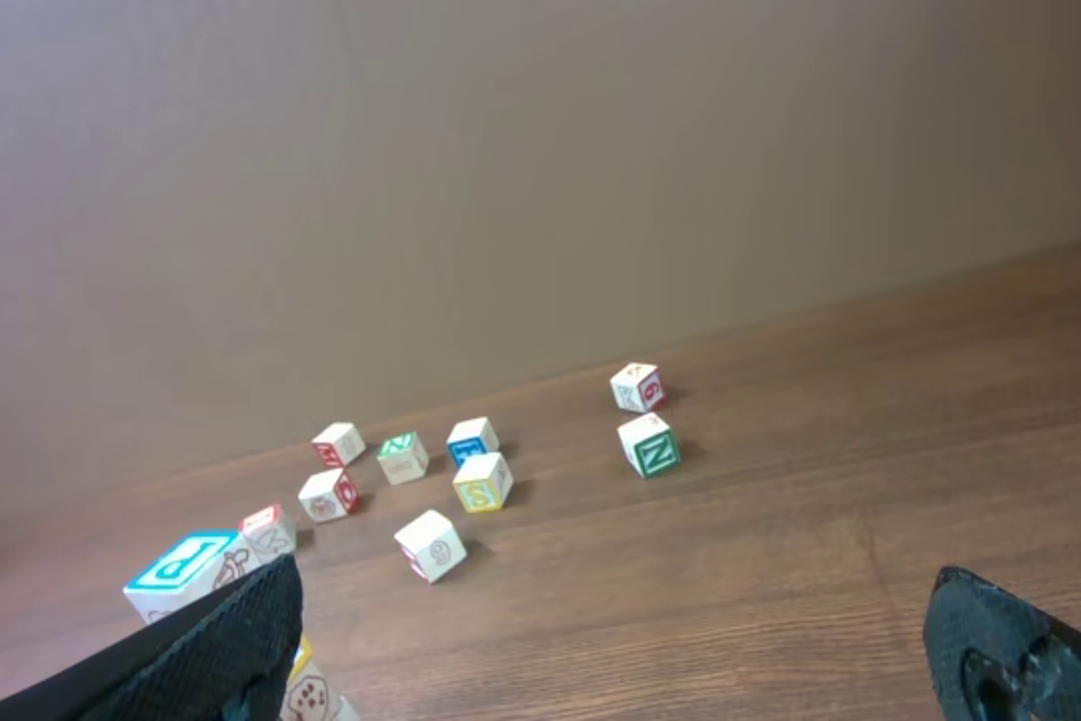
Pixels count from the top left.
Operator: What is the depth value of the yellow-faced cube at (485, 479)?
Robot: roughly 46.5 cm
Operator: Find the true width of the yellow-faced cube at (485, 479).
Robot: roughly 3.9 cm
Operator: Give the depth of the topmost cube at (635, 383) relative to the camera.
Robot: roughly 53.0 cm
